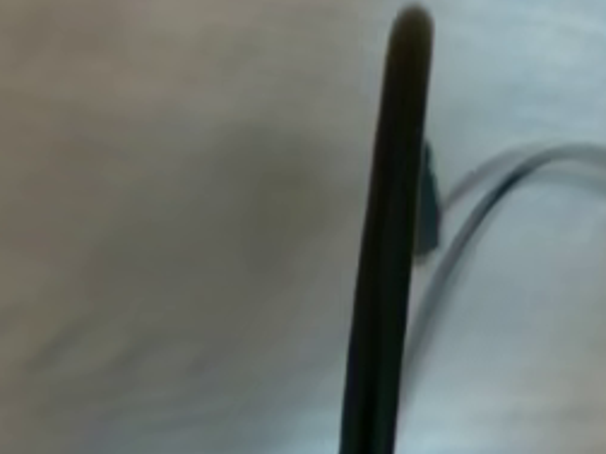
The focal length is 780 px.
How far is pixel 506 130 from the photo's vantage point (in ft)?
0.982

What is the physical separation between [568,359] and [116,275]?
0.188m

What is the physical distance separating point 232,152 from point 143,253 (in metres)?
0.055

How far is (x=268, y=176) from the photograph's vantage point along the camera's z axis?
1.018 ft

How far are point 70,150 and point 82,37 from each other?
0.143 ft

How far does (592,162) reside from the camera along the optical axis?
11.74 inches

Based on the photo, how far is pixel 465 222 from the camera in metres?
0.306

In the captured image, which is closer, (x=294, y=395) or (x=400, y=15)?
(x=400, y=15)

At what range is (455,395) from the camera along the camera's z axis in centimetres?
31.9

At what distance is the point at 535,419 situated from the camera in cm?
31.8

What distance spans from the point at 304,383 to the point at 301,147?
0.318 feet

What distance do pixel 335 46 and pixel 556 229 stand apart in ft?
0.368

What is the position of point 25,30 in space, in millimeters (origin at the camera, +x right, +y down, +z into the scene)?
(-105, -75, 309)

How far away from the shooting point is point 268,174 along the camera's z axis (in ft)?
1.018

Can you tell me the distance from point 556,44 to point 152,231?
173 mm

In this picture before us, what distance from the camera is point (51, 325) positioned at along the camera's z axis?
32.9cm

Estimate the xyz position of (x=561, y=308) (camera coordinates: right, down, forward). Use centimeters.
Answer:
(10.5, 3.3, 30.9)

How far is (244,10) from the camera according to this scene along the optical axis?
0.986ft

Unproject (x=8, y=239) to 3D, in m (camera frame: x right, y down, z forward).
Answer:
(-0.118, 0.005, 0.324)

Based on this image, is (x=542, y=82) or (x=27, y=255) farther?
(x=27, y=255)
